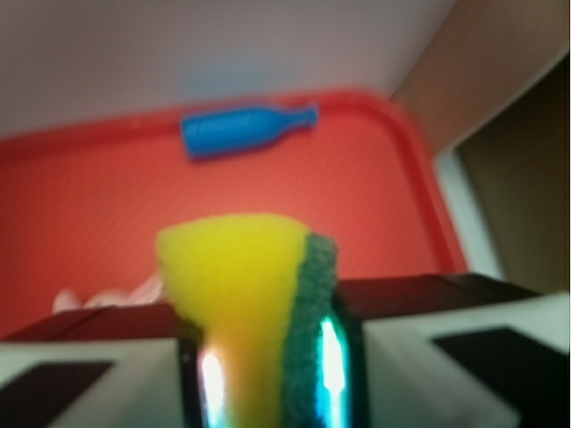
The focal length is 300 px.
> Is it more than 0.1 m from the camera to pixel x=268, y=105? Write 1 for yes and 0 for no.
1
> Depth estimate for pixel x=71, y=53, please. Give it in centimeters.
Looking through the camera, pixel x=71, y=53 is about 18.5 cm away.
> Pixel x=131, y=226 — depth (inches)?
Relative to the camera, pixel x=131, y=226 sits at a depth of 8.5 in.
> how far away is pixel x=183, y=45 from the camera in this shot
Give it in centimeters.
The camera is separated from pixel x=183, y=45 by 20.0 cm.
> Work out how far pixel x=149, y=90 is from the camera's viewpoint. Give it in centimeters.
The distance from the camera to pixel x=149, y=90 is 22.9 cm.
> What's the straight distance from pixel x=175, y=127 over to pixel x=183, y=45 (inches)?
The vector from pixel x=175, y=127 to pixel x=183, y=45 has a length of 2.5 in.
